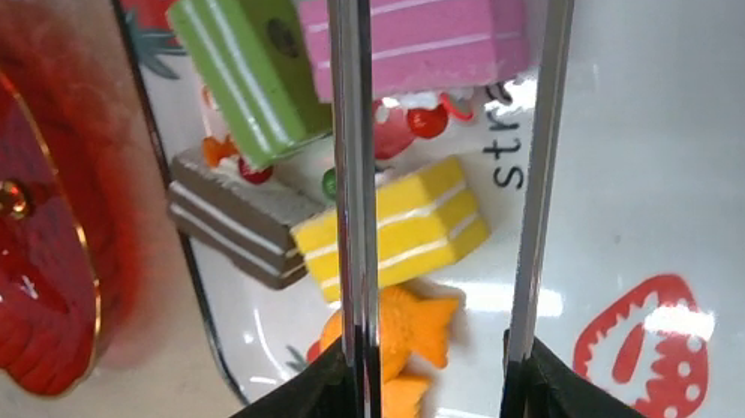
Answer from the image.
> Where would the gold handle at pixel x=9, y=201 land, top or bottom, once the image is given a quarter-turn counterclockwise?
bottom
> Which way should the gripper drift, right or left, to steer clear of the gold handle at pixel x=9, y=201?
right
